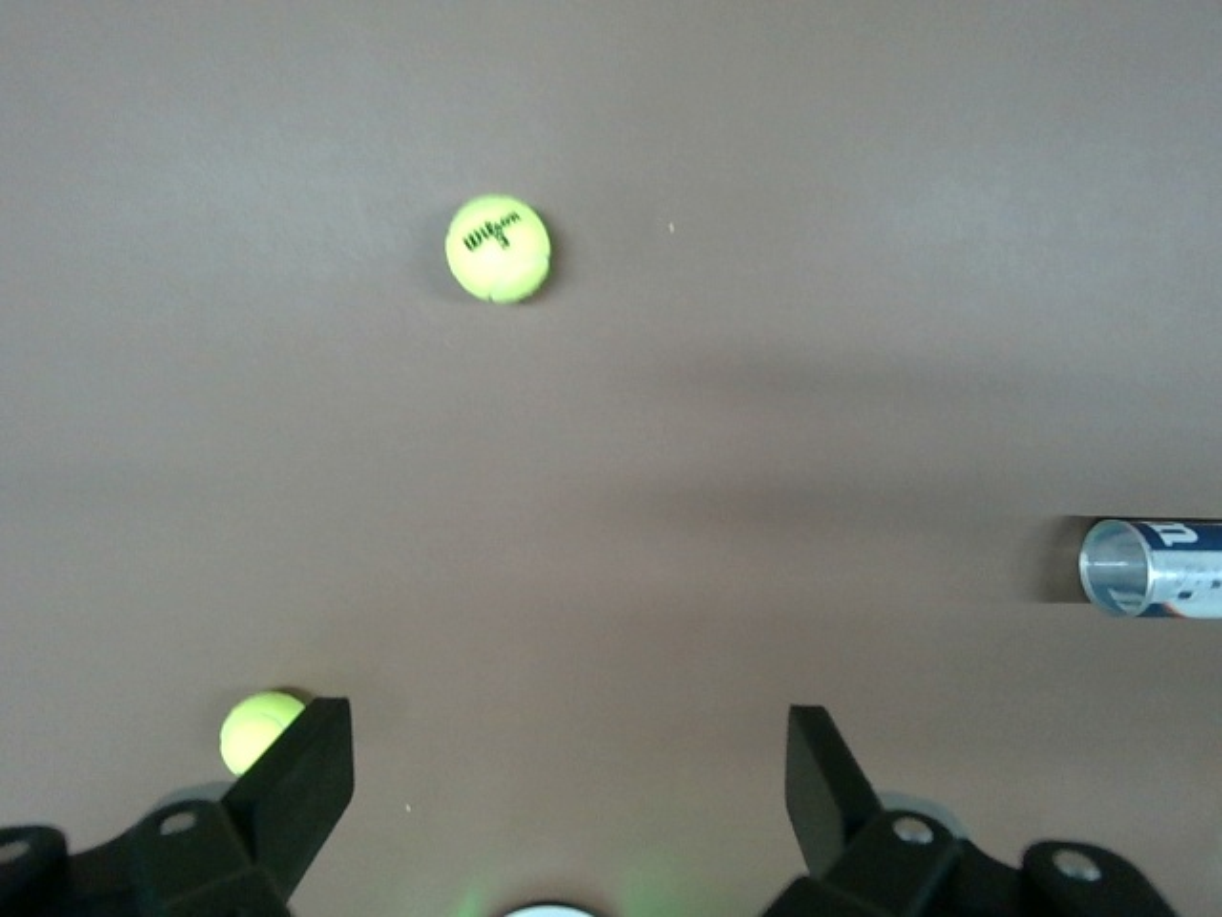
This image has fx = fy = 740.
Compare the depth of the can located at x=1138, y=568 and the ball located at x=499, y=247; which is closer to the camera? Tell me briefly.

The ball is closer to the camera.

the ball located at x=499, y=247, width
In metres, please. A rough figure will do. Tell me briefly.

I'd say 0.07m.

